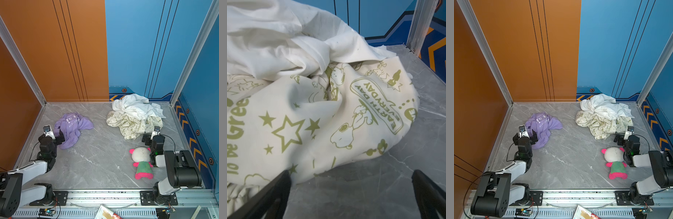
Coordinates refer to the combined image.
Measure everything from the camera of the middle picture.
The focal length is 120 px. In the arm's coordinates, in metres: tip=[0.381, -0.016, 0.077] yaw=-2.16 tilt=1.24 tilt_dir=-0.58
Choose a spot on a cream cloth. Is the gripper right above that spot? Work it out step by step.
Cream cloth: pixel (297, 121)
Where the gripper would land: (352, 196)
Error right in the image ~ -0.040 m
Error up in the image ~ 0.030 m
Image right, in the arm's axes = (cos(yaw), sin(yaw)) = (cos(-2.16), sin(-2.16)) = (-0.556, -0.831)
Image up, in the arm's axes = (-sin(yaw), cos(yaw)) = (0.831, -0.556)
Move = error right * image right + error up * image up = -0.040 * (-0.556, -0.831) + 0.030 * (0.831, -0.556) = (0.047, 0.017) m
Goal = tip + move = (0.381, -0.016) + (0.047, 0.017) = (0.428, 0.001) m
Distance to move = sqrt(0.047**2 + 0.017**2) = 0.050 m
Lined up (within 0.02 m)? 0.050 >= 0.02, so no
